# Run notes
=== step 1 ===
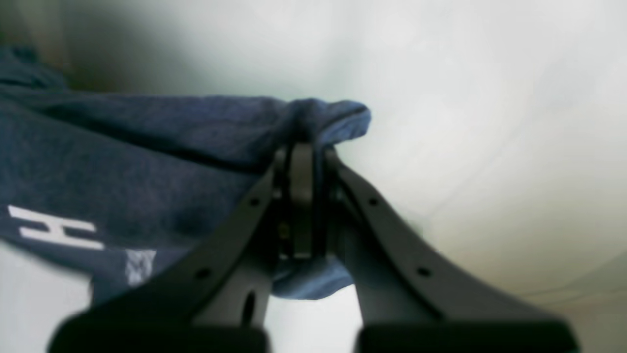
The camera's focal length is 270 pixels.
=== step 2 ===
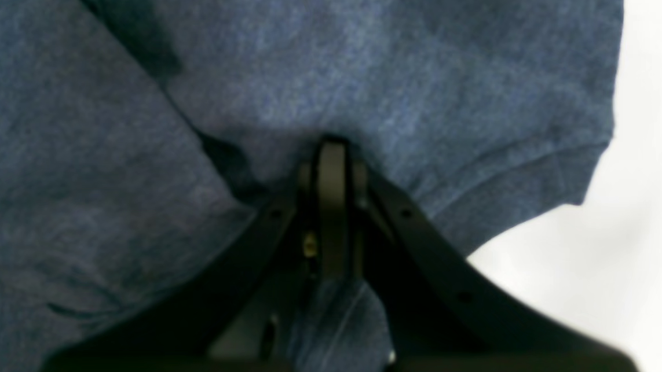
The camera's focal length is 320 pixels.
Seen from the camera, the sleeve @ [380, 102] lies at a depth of 10.4 cm.
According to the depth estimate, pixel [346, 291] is 11.0 cm from the camera.
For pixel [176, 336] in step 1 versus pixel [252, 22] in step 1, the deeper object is pixel [252, 22] in step 1.
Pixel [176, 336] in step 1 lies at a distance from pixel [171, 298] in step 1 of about 1.6 cm.
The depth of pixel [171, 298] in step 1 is 5.0 cm.
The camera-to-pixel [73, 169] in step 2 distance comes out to 9.7 cm.
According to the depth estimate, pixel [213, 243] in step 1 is 6.7 cm from the camera.
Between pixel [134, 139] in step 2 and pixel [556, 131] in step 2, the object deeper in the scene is pixel [556, 131] in step 2.
